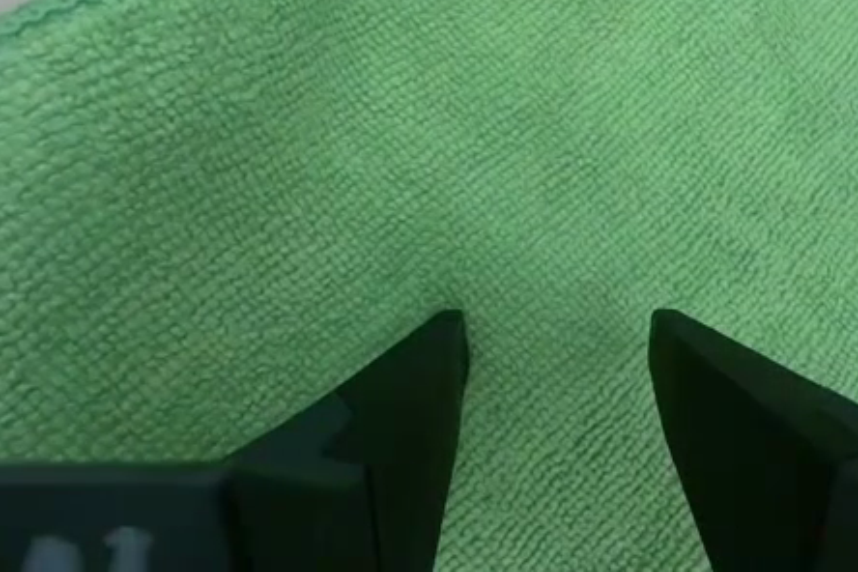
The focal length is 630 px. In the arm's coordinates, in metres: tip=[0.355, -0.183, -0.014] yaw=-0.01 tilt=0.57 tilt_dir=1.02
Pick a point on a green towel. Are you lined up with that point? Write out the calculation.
Green towel: pixel (557, 105)
Where the gripper would land: (538, 339)
Error right in the picture ≈ 0.006 m
Error up in the picture ≈ 0.046 m
Picture right, in the arm's axes = (cos(yaw), sin(yaw)) = (cos(-0.01), sin(-0.01)) = (1.000, -0.010)
Picture up, in the arm's axes = (-sin(yaw), cos(yaw)) = (0.010, 1.000)
Move = error right · picture right + error up · picture up = 0.006 · (1.000, -0.010) + 0.046 · (0.010, 1.000) = (0.006, 0.046) m
Goal = tip + move = (0.355, -0.183) + (0.006, 0.046) = (0.361, -0.137) m
Length of the move = √(0.006² + 0.046²) = 0.046 m
Lined up (within 0.02 m)? 0.046 ≥ 0.02, so no
